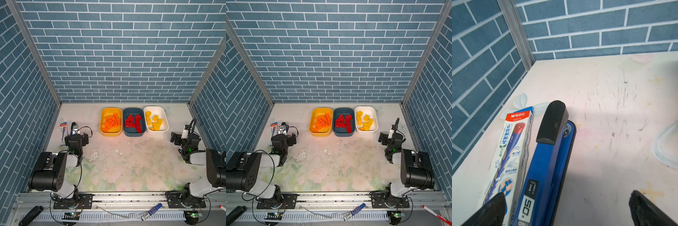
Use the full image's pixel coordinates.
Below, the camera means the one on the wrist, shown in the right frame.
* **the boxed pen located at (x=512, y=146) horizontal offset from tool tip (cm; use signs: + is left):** 9.0
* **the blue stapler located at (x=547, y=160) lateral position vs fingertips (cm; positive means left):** 2.3
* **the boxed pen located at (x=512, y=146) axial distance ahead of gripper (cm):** 11.3
